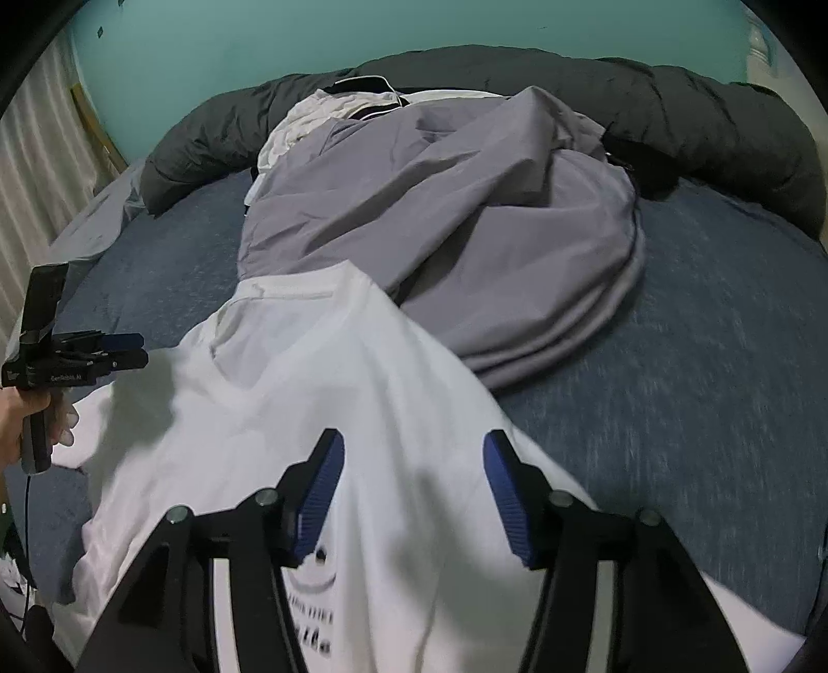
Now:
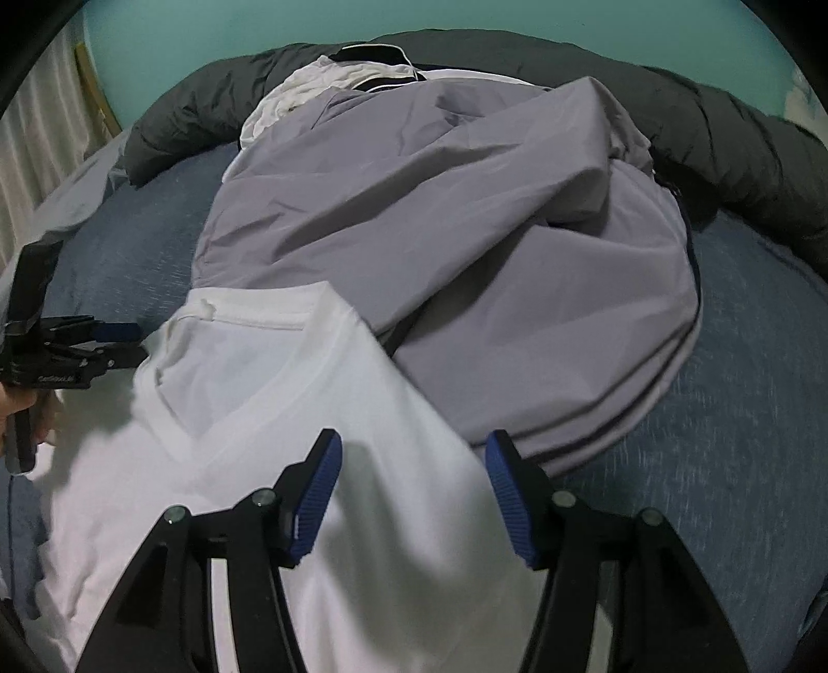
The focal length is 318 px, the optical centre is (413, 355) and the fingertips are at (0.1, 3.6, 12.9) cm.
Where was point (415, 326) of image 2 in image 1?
[413, 286]
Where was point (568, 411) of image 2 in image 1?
[525, 327]
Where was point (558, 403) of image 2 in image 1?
[517, 322]
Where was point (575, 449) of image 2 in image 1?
[534, 353]
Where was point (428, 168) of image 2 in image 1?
[411, 179]
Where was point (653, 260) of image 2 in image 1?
[577, 215]
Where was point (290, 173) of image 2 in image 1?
[308, 191]
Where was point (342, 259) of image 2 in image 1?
[356, 247]
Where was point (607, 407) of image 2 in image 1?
[558, 326]
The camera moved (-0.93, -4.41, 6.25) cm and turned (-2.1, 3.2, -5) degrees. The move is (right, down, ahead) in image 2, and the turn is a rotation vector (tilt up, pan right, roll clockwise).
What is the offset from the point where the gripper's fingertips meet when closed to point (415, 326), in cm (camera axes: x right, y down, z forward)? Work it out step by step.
In image 1: (413, 286)
Lens distortion: small
Without the rotation = (413, 286) rotated by (2.1, -3.2, 5) degrees = (402, 273)
Shift in y = 273 − 326 = -53 px
Pixels from centre = 273 − 355 = -82 px
Depth = (focal length × move down − pixels from centre × move ahead) ÷ shift = (318 × (-4.41) − (-82) × 6.25) ÷ (-53) = (-1402.38 − (-512.5)) ÷ (-53) = -889.88 ÷ (-53) = 16.8 cm
Right of the camera = (x − centre x) × depth ÷ focal length = (415 − 413) × 16.8 ÷ 318 = 0.1 cm
Down from the camera = (y − centre y) × depth ÷ focal length = (326 − 355) × 16.8 ÷ 318 = -1.5 cm
Offset = (right, down, depth) − fingertips = (0.1, -1.5, 16.8) − (0.1, 3.6, 12.9) = (0.0, -5.1, 3.9) cm
Between the fingers? no
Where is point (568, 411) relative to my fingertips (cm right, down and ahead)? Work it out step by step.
In image 1: (525, 327)
Lens distortion: too large to triangulate
Depth ≈ 12.5 cm
Right of the camera ≈ 6.8 cm
Down from the camera ≈ 2.5 cm
Offset = (right, down, depth) − fingertips = (6.8, 2.5, 12.5) − (0.1, 3.6, 12.9) = (6.7, -1.1, -0.4) cm
Between the fingers? no
